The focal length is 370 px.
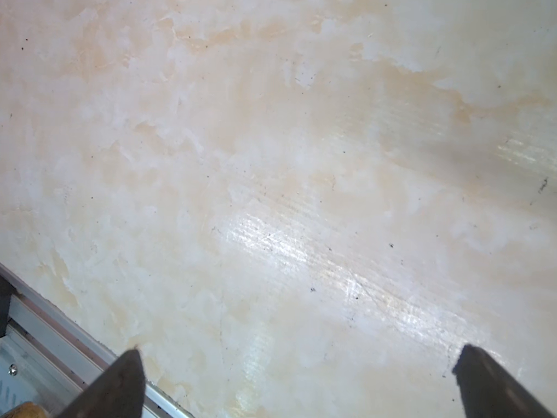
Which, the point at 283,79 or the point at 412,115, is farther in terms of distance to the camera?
the point at 283,79

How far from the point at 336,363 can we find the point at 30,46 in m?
0.338

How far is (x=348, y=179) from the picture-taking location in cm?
20.1

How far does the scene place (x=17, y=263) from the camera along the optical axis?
363 millimetres

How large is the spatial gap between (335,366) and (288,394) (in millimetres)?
39

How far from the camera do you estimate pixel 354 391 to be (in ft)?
0.725

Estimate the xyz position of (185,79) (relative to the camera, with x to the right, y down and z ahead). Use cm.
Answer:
(-6.2, -8.3, 24.3)

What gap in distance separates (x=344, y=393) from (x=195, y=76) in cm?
20.4

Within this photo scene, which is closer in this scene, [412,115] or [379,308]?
[412,115]

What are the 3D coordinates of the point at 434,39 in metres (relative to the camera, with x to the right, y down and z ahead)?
(0.077, -0.079, 0.168)

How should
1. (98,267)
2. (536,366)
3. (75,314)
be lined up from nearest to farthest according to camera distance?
1. (536,366)
2. (98,267)
3. (75,314)

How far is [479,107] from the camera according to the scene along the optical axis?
16.5 cm

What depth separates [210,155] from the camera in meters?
0.243

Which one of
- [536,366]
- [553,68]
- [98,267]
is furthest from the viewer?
[98,267]

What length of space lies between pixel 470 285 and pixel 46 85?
0.343 metres

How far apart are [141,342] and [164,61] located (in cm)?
19.5

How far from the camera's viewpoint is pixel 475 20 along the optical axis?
15.9cm

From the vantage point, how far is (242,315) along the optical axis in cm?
25.0

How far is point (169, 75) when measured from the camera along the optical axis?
24.8 centimetres

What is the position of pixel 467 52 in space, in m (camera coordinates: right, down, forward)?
(0.091, -0.070, 0.163)

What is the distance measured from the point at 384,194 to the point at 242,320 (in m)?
0.122

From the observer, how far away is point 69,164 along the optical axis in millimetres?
310

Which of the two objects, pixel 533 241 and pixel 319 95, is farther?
pixel 319 95
